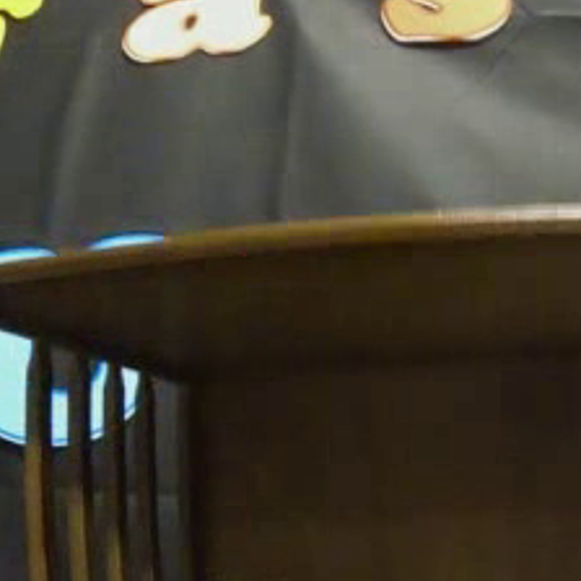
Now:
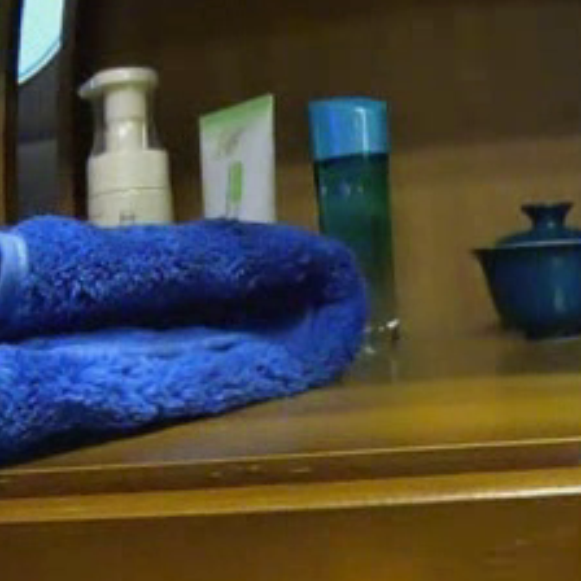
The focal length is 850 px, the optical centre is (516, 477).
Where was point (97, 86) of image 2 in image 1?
out of view
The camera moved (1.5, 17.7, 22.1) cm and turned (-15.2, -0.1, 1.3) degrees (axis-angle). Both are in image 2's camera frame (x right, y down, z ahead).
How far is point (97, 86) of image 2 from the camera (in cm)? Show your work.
In image 1: out of view, so can't triangulate
Depth ~ 34.7 cm
